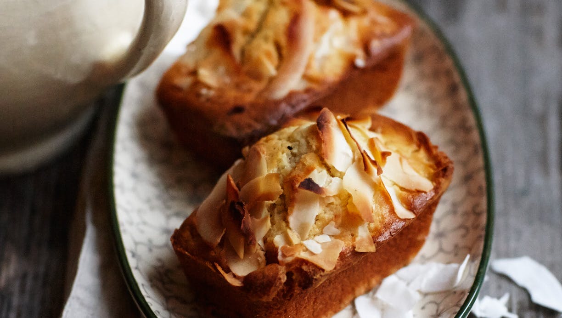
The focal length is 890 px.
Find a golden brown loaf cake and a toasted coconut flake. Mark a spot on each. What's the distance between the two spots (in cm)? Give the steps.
Golden brown loaf cake: pixel (313, 217), depth: about 25.4 cm
Toasted coconut flake: pixel (212, 212), depth: about 26.6 cm
Offset in the image plane: about 3.0 cm
Depth offset = 26.6 - 25.4 = 1.2 cm
Distance = sqrt(offset in the image plane^2 + depth offset^2) = sqrt(3.0^2 + 1.2^2) = 3.2 cm
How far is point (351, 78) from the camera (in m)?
0.32
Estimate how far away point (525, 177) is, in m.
0.34
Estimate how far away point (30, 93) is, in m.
0.28
